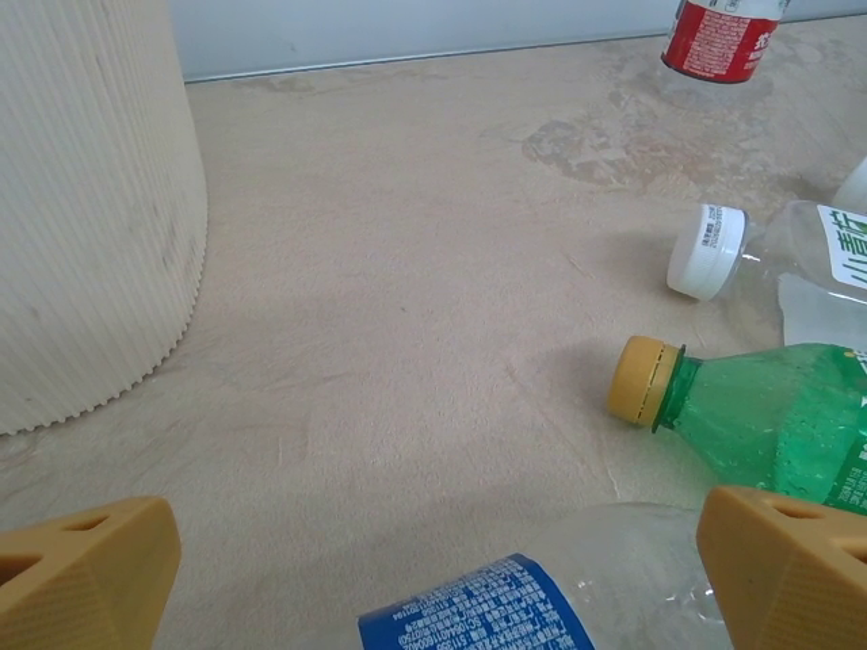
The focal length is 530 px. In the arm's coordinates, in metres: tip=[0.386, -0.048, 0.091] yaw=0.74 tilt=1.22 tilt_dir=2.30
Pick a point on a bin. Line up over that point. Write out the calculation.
Bin: pixel (81, 203)
Going straight down, the gripper lands at: (425, 578)
Error right in the picture ≈ -0.096 m
Error up in the picture ≈ 0.081 m
Picture right, in the arm's axes = (cos(yaw), sin(yaw)) = (cos(0.74), sin(0.74)) = (0.738, 0.674)
Picture up, in the arm's axes = (-sin(yaw), cos(yaw)) = (-0.674, 0.738)
Move = error right · picture right + error up · picture up = -0.096 · (0.738, 0.674) + 0.081 · (-0.674, 0.738) = (-0.125, -0.005) m
Target = tip + move = (0.386, -0.048) + (-0.125, -0.005) = (0.261, -0.053) m
Length of the move = √((-0.125)² + (-0.005)²) = 0.125 m
Lined up already (within 0.02 m)? 0.125 ≥ 0.02, so no
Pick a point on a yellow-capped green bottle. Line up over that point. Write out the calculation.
Yellow-capped green bottle: pixel (772, 413)
Going straight down, the gripper lands at: (425, 578)
Error right in the picture ≈ 0.102 m
Error up in the picture ≈ 0.048 m
Picture right, in the arm's axes = (cos(yaw), sin(yaw)) = (cos(0.74), sin(0.74)) = (0.738, 0.674)
Picture up, in the arm's axes = (-sin(yaw), cos(yaw)) = (-0.674, 0.738)
Move = error right · picture right + error up · picture up = 0.102 · (0.738, 0.674) + 0.048 · (-0.674, 0.738) = (0.043, 0.104) m
Target = tip + move = (0.386, -0.048) + (0.043, 0.104) = (0.429, 0.056) m
Length of the move = √(0.043² + 0.104²) = 0.113 m
Lined up already (within 0.02 m)? 0.113 ≥ 0.02, so no
